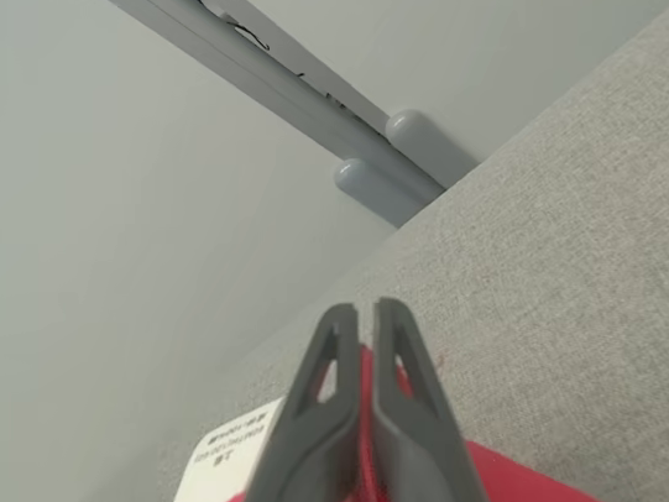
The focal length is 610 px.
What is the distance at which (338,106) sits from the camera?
554 millimetres

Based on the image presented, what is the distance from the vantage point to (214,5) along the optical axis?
480mm

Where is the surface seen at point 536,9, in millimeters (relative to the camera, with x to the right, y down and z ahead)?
(161, -194, 487)

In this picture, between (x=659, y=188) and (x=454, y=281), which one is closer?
(x=659, y=188)

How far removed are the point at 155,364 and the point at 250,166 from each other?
324 millimetres

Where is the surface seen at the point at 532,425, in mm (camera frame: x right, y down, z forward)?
(57, 51, 174)

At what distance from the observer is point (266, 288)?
0.707 m

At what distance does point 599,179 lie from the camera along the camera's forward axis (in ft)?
0.667

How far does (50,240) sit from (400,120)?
1.213 feet

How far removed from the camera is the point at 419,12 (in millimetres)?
486

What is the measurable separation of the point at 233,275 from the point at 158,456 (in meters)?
0.330

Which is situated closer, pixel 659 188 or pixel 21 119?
pixel 659 188

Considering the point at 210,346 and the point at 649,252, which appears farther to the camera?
the point at 210,346

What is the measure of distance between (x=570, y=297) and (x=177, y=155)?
0.459 meters

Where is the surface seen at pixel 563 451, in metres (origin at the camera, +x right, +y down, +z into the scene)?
(0.062, 0.055, 0.163)

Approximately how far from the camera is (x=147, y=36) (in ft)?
1.630

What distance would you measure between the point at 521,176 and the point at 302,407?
0.184 m

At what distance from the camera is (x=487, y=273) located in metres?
0.221

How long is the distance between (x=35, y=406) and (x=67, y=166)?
391 millimetres

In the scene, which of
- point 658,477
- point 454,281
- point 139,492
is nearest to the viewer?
point 658,477

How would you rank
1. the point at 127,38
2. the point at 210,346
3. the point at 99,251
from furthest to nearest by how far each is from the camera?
the point at 210,346 → the point at 99,251 → the point at 127,38

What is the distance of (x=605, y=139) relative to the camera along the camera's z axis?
8.39 inches

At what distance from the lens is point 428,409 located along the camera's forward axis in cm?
7.8
